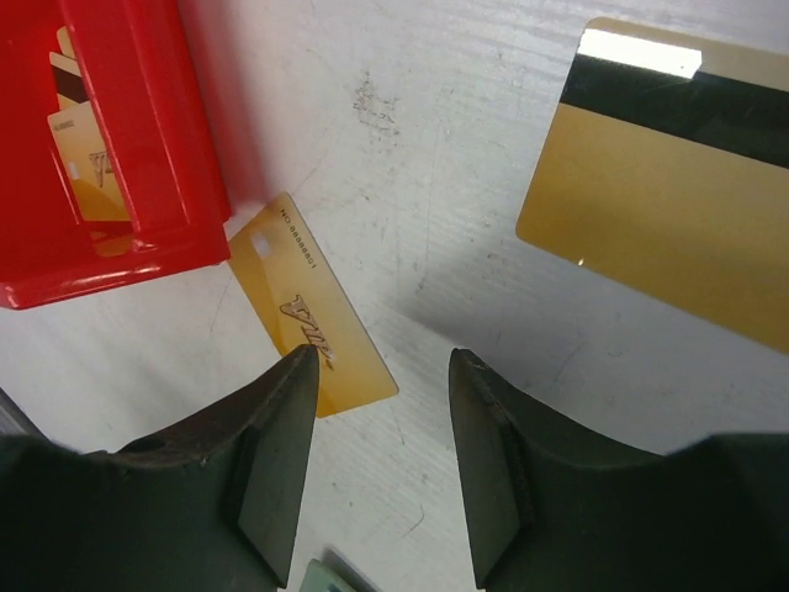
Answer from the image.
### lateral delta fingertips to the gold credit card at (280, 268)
Approximately 41 millimetres to the left.

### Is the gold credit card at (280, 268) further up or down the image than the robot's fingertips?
The gold credit card at (280, 268) is further up in the image.

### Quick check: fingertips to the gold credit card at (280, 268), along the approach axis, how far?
It's 50 millimetres.

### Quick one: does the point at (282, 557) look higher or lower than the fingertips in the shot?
The point at (282, 557) is lower in the shot.

